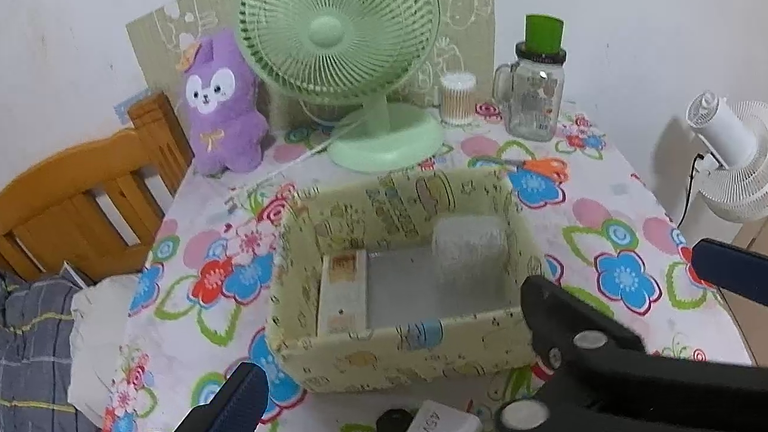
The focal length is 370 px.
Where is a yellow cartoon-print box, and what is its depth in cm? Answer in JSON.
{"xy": [393, 210], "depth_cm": 33.5}
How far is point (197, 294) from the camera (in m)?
0.371
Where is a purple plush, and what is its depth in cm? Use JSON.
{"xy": [228, 129], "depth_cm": 45.9}
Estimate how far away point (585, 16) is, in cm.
47.5
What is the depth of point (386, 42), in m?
0.307
